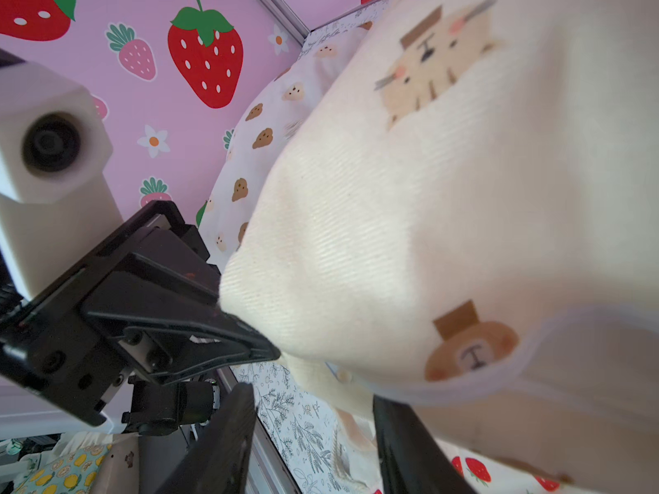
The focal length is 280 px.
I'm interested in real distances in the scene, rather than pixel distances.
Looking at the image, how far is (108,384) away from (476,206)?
0.547ft

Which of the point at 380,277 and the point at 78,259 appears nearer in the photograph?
the point at 380,277

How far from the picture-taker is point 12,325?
0.098 metres

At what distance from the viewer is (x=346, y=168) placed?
7.8 cm

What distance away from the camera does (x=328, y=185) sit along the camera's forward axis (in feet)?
0.266

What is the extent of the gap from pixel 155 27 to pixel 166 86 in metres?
0.101

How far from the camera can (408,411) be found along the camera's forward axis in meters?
0.079

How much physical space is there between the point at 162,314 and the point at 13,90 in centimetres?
8.1

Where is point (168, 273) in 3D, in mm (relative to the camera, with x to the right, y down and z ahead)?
(-72, 11, 119)

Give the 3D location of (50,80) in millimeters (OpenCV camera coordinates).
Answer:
(-92, -51, 84)

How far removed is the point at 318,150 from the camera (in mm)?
85

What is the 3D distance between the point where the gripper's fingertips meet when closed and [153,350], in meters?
0.086

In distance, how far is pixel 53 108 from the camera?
3.11 inches

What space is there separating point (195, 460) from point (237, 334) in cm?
4.8

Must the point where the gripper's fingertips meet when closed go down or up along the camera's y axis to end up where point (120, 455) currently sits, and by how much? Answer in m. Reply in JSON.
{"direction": "down", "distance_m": 0.375}

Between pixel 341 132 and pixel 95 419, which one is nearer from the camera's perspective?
pixel 341 132

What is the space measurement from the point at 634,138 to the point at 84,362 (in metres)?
0.181

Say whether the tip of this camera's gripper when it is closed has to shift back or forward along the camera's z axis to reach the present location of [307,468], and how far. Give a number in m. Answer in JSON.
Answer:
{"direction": "forward", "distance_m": 0.253}

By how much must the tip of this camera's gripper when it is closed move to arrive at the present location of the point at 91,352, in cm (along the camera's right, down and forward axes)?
(-9.8, -0.7, 1.9)

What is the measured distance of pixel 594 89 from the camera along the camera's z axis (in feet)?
0.175

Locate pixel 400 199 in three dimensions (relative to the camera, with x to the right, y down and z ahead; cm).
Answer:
(1.7, -1.1, 6.8)

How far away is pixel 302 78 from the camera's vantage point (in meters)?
0.427

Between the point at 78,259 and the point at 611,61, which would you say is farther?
the point at 78,259

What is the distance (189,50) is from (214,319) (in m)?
0.691

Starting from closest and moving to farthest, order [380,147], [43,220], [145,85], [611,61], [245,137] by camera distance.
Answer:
[611,61] < [380,147] < [43,220] < [245,137] < [145,85]

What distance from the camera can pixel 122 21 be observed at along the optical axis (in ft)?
1.647

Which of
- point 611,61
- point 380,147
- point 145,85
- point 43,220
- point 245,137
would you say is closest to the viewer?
point 611,61
